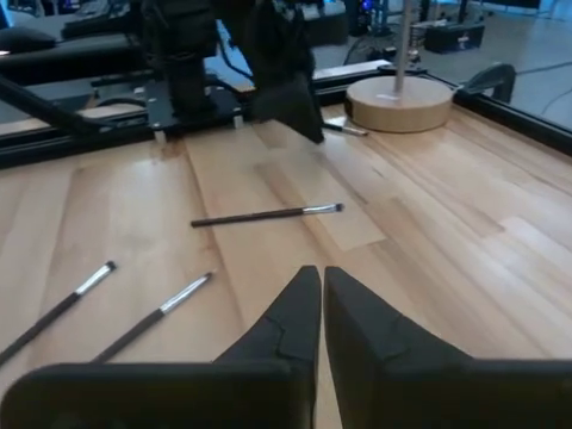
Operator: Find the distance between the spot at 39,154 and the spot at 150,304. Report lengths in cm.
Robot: It comes to 32.3 cm.
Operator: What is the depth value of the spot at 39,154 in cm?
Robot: The depth is 48.1 cm.
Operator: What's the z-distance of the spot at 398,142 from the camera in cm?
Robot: Somewhere near 46.9 cm.
